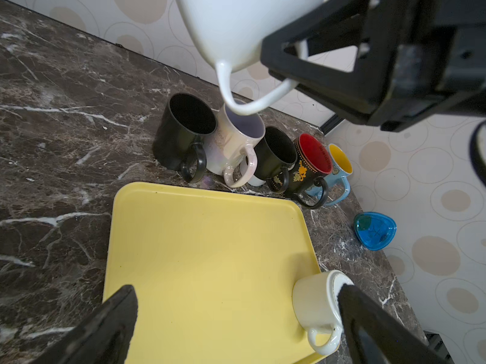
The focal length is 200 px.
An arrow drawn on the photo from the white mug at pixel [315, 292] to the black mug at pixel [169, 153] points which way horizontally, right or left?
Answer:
Left
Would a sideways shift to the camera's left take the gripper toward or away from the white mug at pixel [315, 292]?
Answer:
Away from
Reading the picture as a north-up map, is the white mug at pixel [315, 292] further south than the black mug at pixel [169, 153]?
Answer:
Yes
